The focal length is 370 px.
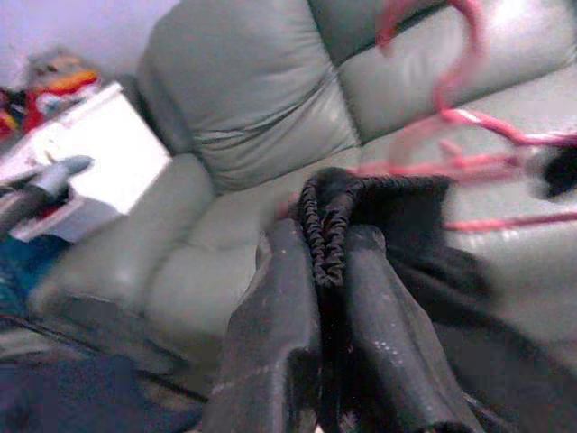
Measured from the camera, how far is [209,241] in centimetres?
89.9

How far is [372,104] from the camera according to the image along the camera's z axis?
2.918ft

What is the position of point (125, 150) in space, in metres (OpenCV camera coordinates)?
(-0.451, -0.181, 0.997)

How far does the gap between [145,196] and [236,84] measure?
1.265 feet

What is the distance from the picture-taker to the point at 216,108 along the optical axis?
977 millimetres

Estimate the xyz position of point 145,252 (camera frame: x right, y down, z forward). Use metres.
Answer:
(-0.345, 0.085, 0.868)

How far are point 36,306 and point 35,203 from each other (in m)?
0.705

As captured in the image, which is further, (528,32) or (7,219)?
(528,32)

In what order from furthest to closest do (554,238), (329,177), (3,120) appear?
(3,120) > (554,238) > (329,177)

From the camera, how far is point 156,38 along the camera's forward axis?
99.6cm

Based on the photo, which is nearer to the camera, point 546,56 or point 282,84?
point 546,56

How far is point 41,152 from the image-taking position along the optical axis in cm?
82.9

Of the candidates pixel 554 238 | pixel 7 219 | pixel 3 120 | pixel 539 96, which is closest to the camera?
pixel 7 219

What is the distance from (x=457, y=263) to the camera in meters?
0.133

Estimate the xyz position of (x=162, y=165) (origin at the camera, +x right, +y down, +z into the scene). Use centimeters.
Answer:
(-38.2, -15.2, 109.1)

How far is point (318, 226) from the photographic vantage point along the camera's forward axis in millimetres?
80

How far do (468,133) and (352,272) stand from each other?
2.441 ft

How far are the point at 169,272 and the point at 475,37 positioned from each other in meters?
0.849

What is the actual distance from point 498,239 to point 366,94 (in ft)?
1.712

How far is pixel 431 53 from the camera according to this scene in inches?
32.08

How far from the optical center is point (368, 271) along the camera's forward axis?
65 millimetres

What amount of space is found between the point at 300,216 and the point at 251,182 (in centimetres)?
93.2

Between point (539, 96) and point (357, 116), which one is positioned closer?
point (539, 96)
